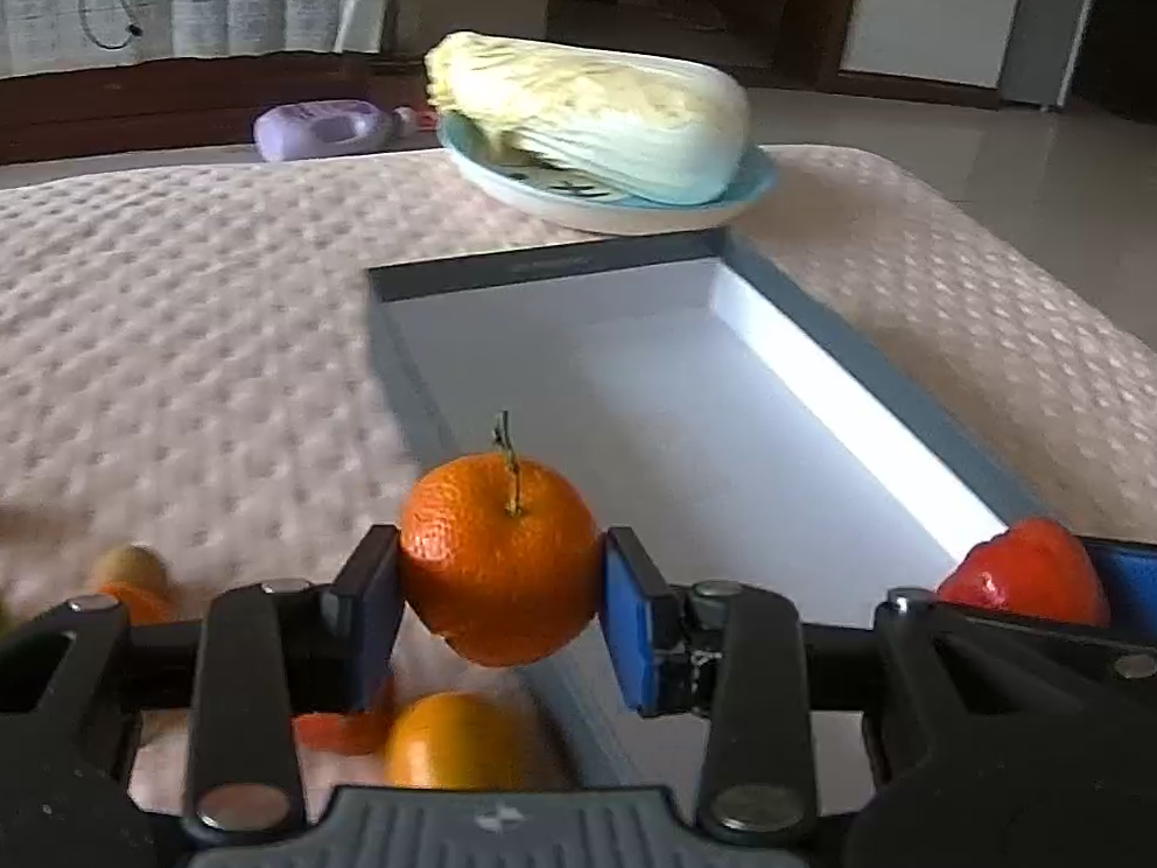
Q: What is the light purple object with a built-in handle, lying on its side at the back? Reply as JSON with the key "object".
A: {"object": "plastic bottle"}
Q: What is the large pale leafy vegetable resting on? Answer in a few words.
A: a blue and white dish
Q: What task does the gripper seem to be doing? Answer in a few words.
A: picking up and moving fruit
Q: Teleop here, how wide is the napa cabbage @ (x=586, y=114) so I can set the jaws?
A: 75 millimeters.
